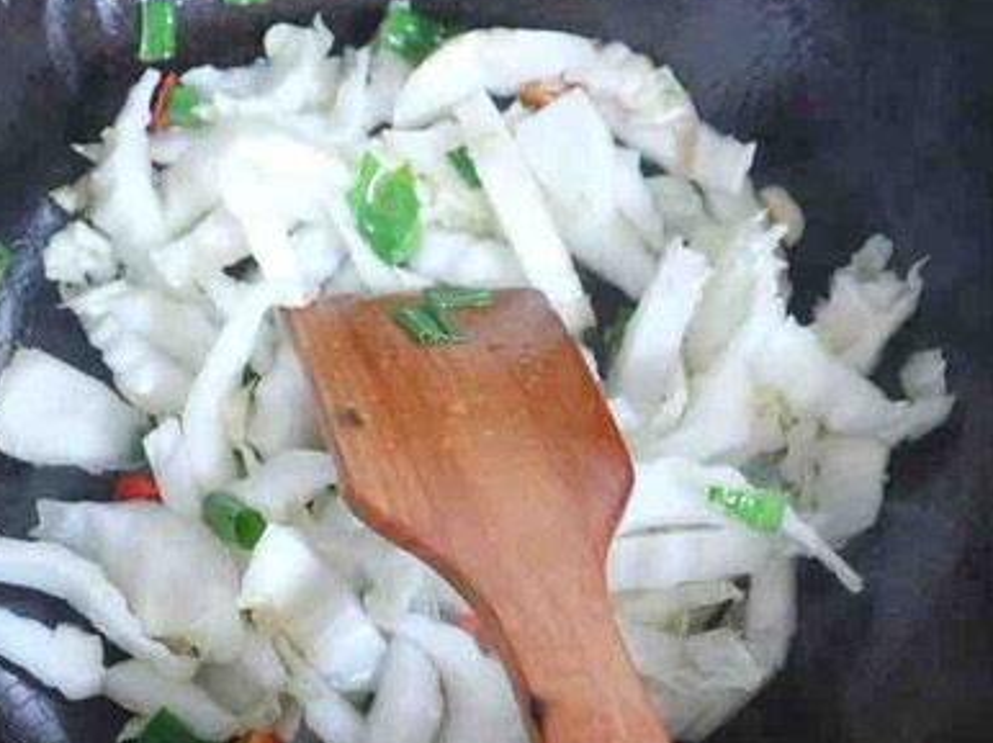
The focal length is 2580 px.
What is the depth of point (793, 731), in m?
0.538
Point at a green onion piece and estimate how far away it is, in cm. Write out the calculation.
Pixel: (387, 209)
Edges: (371, 152), (400, 263)
Span in pixels = √((400 − 371)² + (263 − 152)²) = 115 px
True span ≈ 2.5 cm
Depth = focal length × true span / span in pixels = 2580 × 2.5 / 115 = 56.1 cm
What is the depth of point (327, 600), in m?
0.525
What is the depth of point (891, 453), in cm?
56.0
